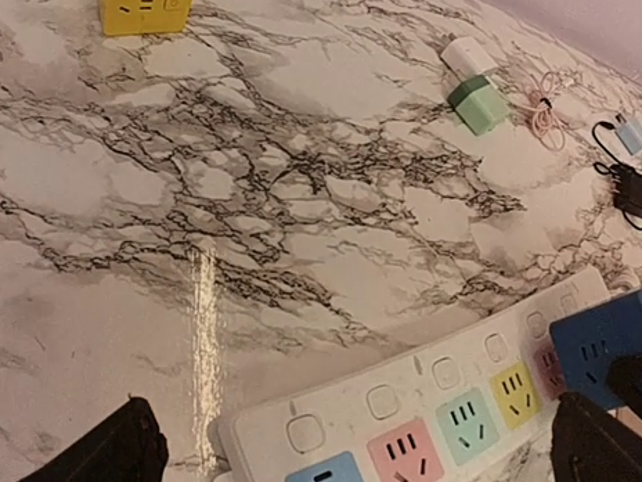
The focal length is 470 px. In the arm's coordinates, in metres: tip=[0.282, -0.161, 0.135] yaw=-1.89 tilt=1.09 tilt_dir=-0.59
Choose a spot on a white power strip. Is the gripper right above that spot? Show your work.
White power strip: at (396, 432)
Where the gripper would land: (244, 442)
Error right in the picture ≈ 0.071 m
Error up in the picture ≈ 0.007 m
Picture right, in the arm's axes = (cos(yaw), sin(yaw)) = (cos(-1.89), sin(-1.89)) = (-0.314, -0.949)
Picture up, in the arm's axes = (-sin(yaw), cos(yaw)) = (0.949, -0.314)
Move = error right * picture right + error up * picture up = 0.071 * (-0.314, -0.949) + 0.007 * (0.949, -0.314) = (-0.016, -0.070) m
Goal = tip + move = (0.282, -0.161) + (-0.016, -0.070) = (0.266, -0.231) m
Length of the move = sqrt((-0.016)^2 + (-0.070)^2) = 0.072 m
Lined up (within 0.02 m)? 0.072 >= 0.02, so no
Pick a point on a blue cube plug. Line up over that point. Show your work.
Blue cube plug: at (634, 324)
Where the gripper would land: (244, 442)
Error right in the picture ≈ 0.176 m
Error up in the picture ≈ 0.045 m
Picture right, in the arm's axes = (cos(yaw), sin(yaw)) = (cos(-1.89), sin(-1.89)) = (-0.314, -0.949)
Picture up, in the arm's axes = (-sin(yaw), cos(yaw)) = (0.949, -0.314)
Move = error right * picture right + error up * picture up = 0.176 * (-0.314, -0.949) + 0.045 * (0.949, -0.314) = (-0.013, -0.181) m
Goal = tip + move = (0.282, -0.161) + (-0.013, -0.181) = (0.269, -0.342) m
Length of the move = sqrt((-0.013)^2 + (-0.181)^2) = 0.181 m
Lined up before the move (within 0.02 m)? 0.181 >= 0.02, so no
